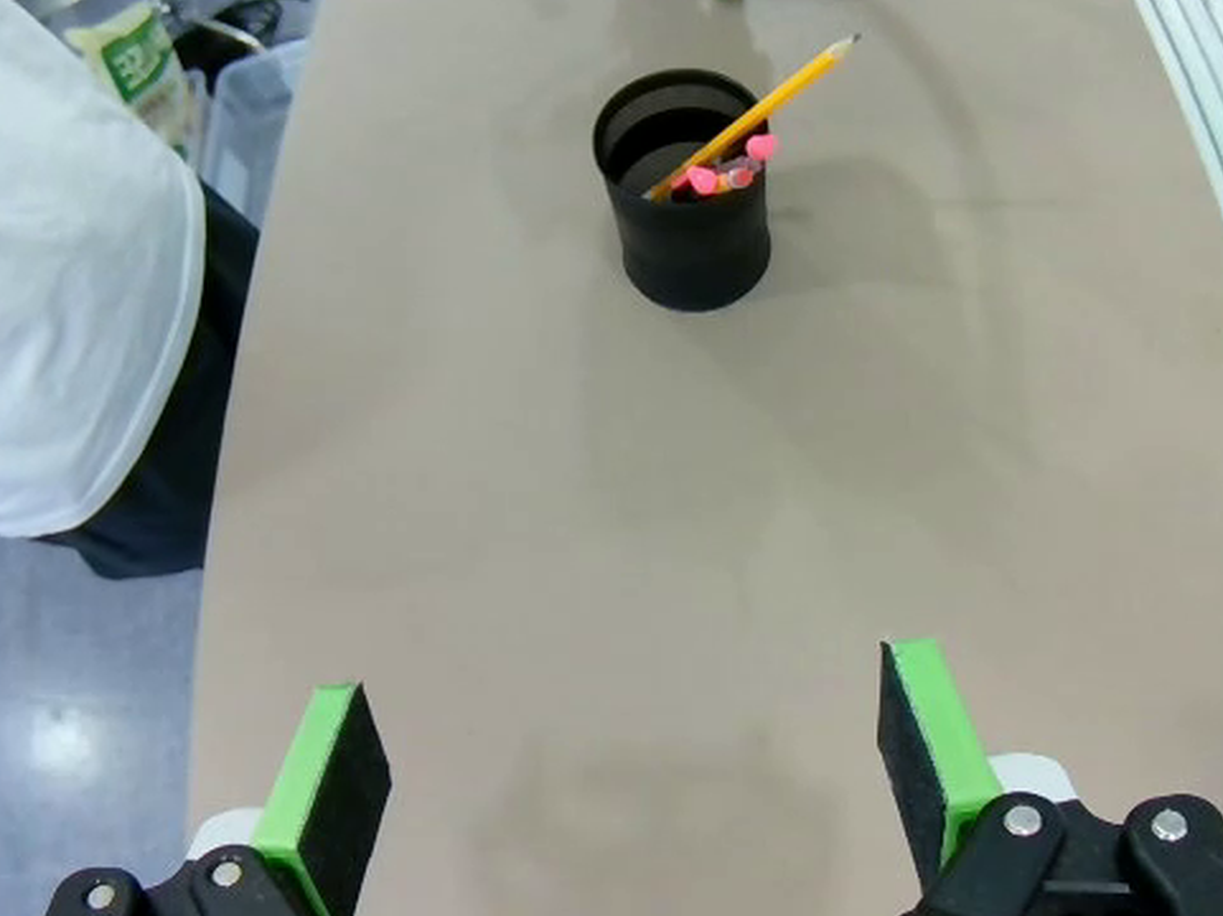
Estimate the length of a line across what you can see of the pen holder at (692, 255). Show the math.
Actual span: about 12.5 cm
Opposite edges: (666, 71), (698, 308)
Apparent span = sqrt((698 - 666)^2 + (308 - 71)^2) = 239 px
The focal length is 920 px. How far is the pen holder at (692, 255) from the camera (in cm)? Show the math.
Distance from the camera = focal length * actual span / apparent span = 920 * 12.5 / 239 = 48.1 cm
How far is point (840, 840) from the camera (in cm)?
38.6
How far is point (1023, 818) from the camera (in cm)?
9.4
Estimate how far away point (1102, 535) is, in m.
0.414
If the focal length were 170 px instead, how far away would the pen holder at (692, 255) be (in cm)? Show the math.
Distance from the camera = focal length * actual span / apparent span = 170 * 12.5 / 239 = 8.9 cm
